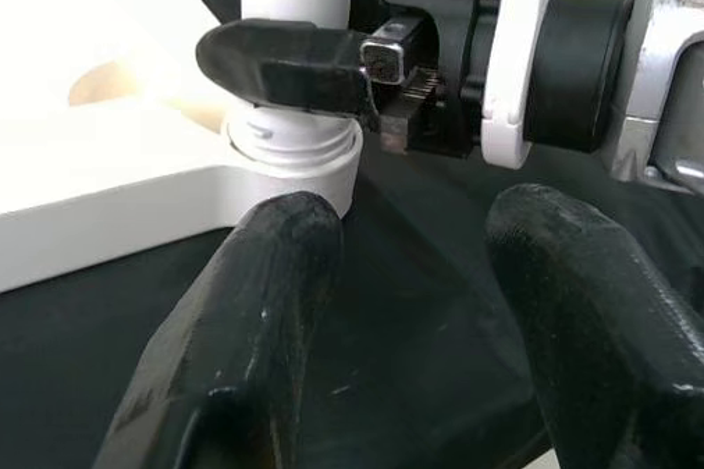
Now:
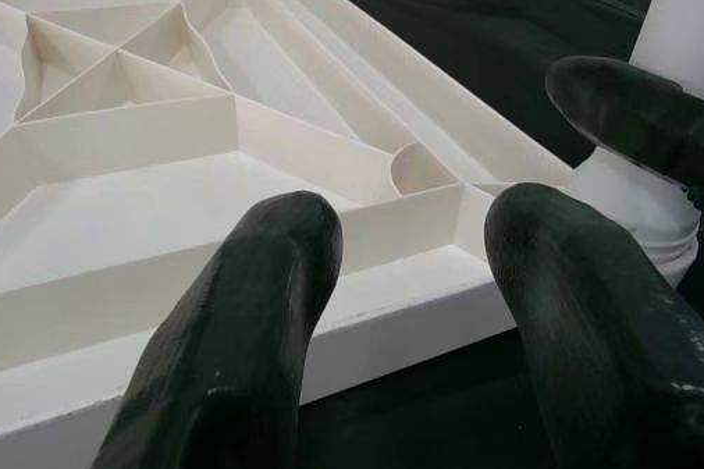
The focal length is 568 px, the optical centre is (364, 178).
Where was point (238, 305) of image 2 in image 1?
on the gripper
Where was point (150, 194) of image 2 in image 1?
out of view
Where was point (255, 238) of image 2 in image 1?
on the gripper
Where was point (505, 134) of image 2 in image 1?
hidden
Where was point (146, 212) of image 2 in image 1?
out of view
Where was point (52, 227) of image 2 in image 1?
out of view
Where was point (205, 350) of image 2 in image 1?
on the gripper
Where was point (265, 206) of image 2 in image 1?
on the gripper
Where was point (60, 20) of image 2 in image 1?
out of view
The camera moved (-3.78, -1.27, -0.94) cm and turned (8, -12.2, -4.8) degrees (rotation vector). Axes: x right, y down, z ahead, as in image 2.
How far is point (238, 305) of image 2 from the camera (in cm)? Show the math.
In image 1: it moves with the camera, so can't triangulate
Estimated depth ≈ 6.4 cm
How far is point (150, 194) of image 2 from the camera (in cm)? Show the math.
In image 1: out of view, so can't triangulate
Estimated depth ≈ 26.7 cm
